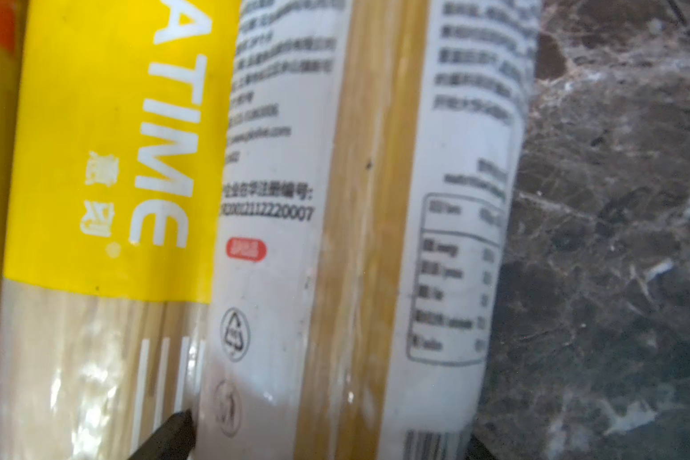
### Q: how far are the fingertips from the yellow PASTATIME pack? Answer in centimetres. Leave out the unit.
11.3

